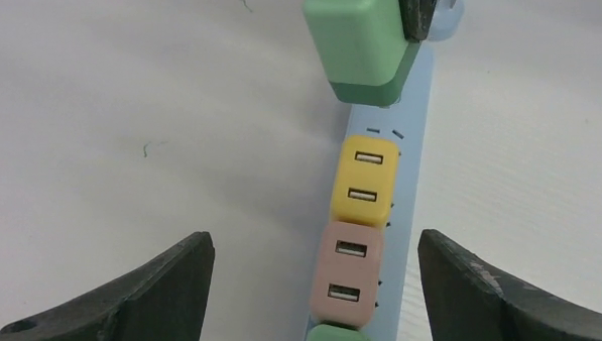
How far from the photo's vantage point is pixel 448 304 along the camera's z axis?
11.2 cm

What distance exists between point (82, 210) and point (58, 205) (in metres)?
0.015

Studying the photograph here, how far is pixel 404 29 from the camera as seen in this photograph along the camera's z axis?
15.1 centimetres

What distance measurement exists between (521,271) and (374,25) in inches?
6.99

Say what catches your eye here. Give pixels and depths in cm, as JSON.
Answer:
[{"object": "pink plug", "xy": [349, 274], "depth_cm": 16.9}, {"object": "yellow plug", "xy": [363, 179], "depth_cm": 18.7}]

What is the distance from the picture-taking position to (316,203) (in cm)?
26.2

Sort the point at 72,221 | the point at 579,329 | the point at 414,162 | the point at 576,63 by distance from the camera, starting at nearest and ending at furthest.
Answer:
1. the point at 579,329
2. the point at 414,162
3. the point at 72,221
4. the point at 576,63

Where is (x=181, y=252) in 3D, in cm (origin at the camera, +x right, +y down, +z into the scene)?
(-3.2, 2.2, 11.9)

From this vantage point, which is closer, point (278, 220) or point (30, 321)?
point (30, 321)

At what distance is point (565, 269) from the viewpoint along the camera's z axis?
237 millimetres

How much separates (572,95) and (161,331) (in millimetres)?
297

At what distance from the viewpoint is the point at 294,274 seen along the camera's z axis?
0.244 metres

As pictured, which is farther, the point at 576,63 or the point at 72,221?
the point at 576,63

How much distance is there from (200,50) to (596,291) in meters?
0.293

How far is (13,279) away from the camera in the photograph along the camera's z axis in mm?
252

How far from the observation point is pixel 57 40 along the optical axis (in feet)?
1.071

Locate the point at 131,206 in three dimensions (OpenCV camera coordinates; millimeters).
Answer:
(-102, 22, 268)

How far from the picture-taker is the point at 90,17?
335 mm
